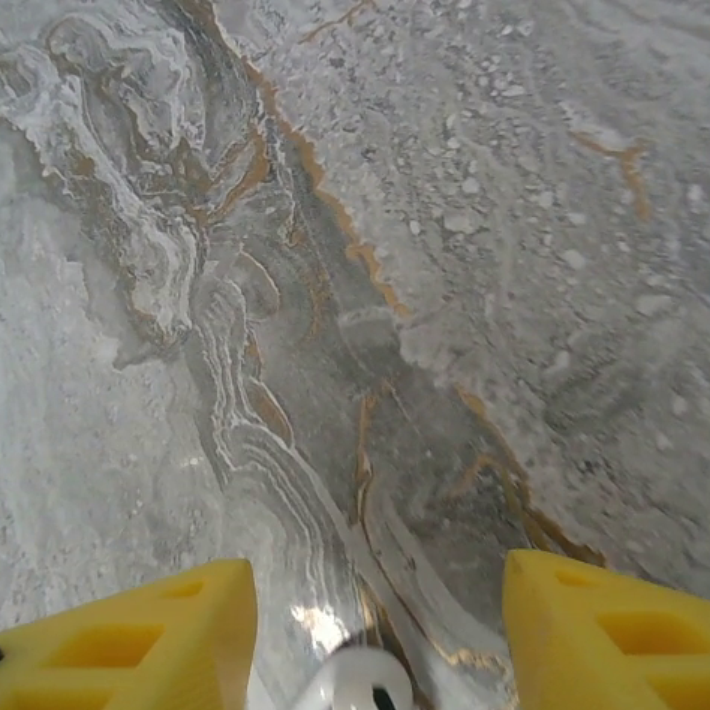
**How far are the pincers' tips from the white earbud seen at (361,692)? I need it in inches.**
1.0 inches

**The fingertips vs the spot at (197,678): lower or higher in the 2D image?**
higher

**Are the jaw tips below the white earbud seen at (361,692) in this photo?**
no

